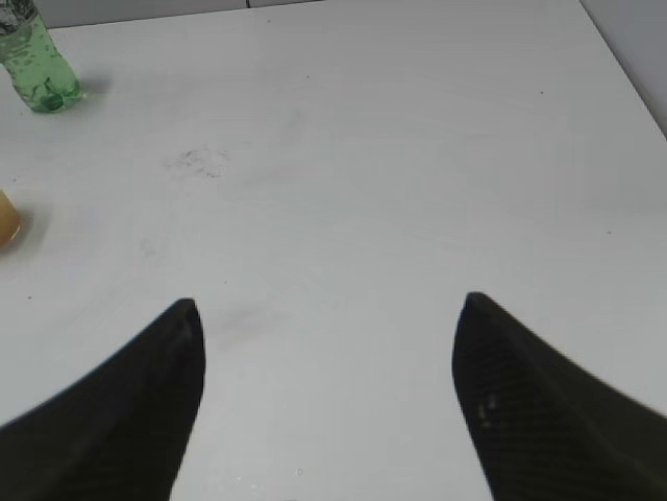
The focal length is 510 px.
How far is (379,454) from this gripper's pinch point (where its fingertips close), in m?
0.226

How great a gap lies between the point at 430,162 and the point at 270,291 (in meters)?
0.187

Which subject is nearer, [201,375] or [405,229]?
[201,375]

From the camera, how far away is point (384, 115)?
0.506 metres

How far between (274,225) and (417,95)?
208 millimetres

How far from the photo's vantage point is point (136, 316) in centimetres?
39.1

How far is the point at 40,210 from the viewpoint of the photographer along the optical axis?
0.470m

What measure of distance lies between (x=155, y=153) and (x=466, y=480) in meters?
0.391

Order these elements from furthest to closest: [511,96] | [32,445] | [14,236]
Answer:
[511,96], [14,236], [32,445]

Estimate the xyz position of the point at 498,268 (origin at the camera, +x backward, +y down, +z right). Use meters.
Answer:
(-0.387, 0.028, 0.123)

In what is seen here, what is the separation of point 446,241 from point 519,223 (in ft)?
0.199

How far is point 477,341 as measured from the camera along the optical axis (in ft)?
0.348

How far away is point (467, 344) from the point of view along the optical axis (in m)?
0.112

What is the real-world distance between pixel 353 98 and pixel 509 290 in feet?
0.847

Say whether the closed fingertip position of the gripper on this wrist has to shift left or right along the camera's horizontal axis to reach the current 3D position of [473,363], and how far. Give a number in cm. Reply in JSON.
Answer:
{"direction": "right", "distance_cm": 3.0}

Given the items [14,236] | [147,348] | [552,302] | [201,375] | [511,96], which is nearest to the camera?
[147,348]

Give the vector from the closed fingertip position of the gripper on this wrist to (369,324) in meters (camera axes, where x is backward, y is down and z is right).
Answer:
(-0.248, 0.041, 0.025)

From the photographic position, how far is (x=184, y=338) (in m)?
0.104

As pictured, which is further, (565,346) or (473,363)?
(565,346)

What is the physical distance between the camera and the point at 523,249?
395 mm

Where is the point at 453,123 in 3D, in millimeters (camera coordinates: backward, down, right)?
(-488, -103, 112)

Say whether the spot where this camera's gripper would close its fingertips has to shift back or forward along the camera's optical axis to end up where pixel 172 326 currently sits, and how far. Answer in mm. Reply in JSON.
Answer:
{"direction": "back", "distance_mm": 20}

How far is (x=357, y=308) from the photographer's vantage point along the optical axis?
1.240ft

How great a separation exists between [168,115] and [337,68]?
0.613ft

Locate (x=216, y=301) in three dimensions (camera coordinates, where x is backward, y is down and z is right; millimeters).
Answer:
(-393, 53, -92)

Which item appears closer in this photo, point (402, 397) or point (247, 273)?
point (402, 397)

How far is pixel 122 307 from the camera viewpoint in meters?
0.397
